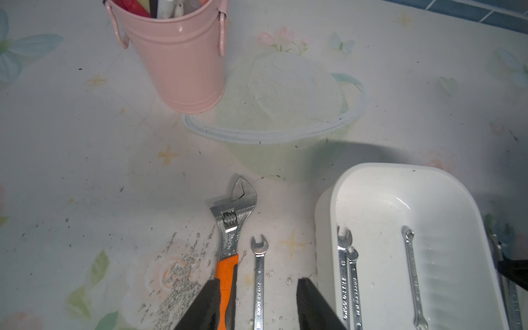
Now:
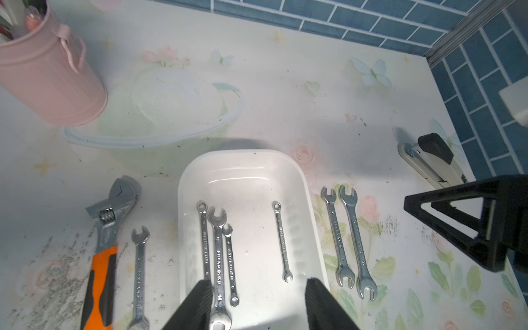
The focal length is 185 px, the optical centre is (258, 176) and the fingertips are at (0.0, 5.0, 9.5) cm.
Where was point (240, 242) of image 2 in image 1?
[365, 271]
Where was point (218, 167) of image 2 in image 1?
[355, 179]
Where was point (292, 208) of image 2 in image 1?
[435, 240]
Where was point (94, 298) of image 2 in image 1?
[221, 310]
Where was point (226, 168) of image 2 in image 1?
[362, 181]
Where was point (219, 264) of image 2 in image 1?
[344, 294]
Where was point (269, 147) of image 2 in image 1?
[401, 159]
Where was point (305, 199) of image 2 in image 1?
[472, 235]
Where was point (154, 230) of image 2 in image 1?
[272, 241]
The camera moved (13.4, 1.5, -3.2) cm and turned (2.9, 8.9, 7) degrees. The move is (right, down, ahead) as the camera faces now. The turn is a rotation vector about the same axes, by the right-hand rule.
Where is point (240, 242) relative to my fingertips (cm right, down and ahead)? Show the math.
Same point in image 1: (365, 271)
Lens distortion: small
Corrected for the turn = (365, 271) rotated by (-2.9, -8.9, -7) degrees = (342, 264)
Shift in x = 342 - 240 = 102 px
Pixels from centre = 342 - 258 = 84 px
Depth = (focal length · move right - pixels from centre · move ahead) / shift = (185 · 13.4 - 84 · (-3.2)) / 102 = (2479 - (-268.8)) / 102 = 2747.8 / 102 = 26.9 cm
Right of the camera ≈ -2.5 cm
Down from the camera ≈ 9.0 cm
From the fingertips = (right, down, depth) - fingertips = (-2.5, 9.0, 26.9) - (0.0, 5.0, 9.5) = (-2.5, 4.0, 17.4) cm
Between the fingers? no
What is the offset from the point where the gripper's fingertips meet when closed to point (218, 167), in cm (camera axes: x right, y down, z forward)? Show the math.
Same point in image 1: (355, 179)
Lens distortion: small
Corrected for the turn = (355, 179) rotated by (-2.9, -8.9, -7) degrees = (321, 178)
Shift in x = 321 - 218 = 103 px
Pixels from centre = 321 - 258 = 63 px
Depth = (focal length · move right - pixels from centre · move ahead) / shift = (185 · 13.4 - 63 · (-3.2)) / 103 = (2479 - (-201.6)) / 103 = 2680.6 / 103 = 26.0 cm
Right of the camera = (x - centre x) · depth / focal length = (218 - 258) · 26.0 / 185 = -5.6 cm
Down from the camera = (y - centre y) · depth / focal length = (167 - 176) · 26.0 / 185 = -1.3 cm
From the fingertips = (right, down, depth) - fingertips = (-5.6, -1.3, 26.0) - (0.0, 5.0, 9.5) = (-5.6, -6.3, 16.5) cm
Between the fingers? no
